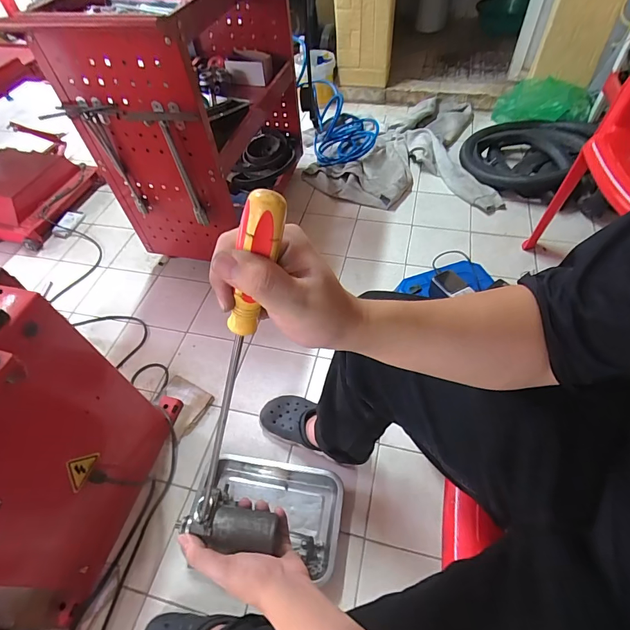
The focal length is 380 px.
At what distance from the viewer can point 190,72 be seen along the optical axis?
2.755 feet

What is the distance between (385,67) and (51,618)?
2.441 metres

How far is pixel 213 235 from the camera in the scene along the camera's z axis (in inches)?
46.06

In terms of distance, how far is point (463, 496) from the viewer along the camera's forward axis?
472 mm

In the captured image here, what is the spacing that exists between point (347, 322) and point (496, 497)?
0.938 feet

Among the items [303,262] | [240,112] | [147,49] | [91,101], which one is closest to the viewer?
[303,262]

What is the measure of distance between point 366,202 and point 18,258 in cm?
133.7

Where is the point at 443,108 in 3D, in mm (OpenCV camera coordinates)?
(661, -1060, 1960)

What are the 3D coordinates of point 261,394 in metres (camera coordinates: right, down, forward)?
(-0.140, 0.209, 1.006)

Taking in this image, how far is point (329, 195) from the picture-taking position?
1.560 metres

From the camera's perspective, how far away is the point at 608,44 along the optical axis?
5.525ft

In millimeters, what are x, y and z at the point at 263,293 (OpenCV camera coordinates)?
(-28, -11, 203)

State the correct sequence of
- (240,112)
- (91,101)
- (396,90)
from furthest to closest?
1. (396,90)
2. (240,112)
3. (91,101)

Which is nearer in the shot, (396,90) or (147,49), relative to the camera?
(147,49)

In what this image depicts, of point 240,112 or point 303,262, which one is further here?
point 240,112

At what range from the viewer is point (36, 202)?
1494mm

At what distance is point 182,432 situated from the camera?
966 millimetres

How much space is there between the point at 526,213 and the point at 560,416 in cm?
129.7

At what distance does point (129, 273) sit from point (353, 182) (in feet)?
3.069

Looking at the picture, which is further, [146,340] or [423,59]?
[423,59]

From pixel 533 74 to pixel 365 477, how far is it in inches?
79.19

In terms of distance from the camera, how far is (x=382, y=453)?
905 millimetres

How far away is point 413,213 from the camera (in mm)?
1476
